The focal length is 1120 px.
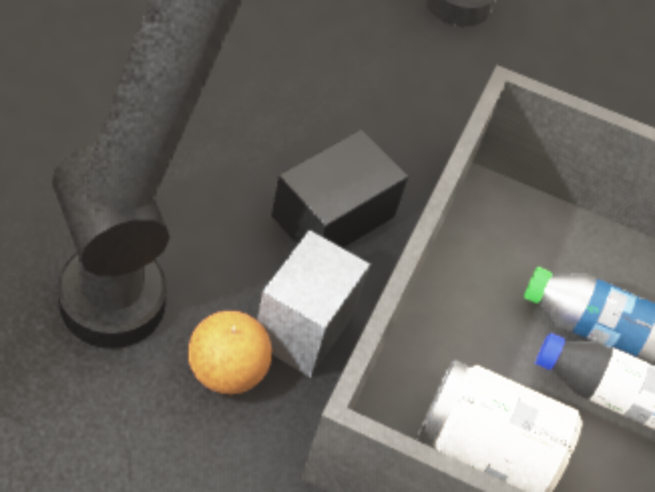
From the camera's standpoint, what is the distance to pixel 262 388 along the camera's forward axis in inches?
37.83

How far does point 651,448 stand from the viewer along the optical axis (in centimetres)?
98.3

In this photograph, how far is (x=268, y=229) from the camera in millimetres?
1057

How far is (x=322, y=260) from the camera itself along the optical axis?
94.0cm

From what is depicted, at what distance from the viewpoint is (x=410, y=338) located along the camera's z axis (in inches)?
39.73
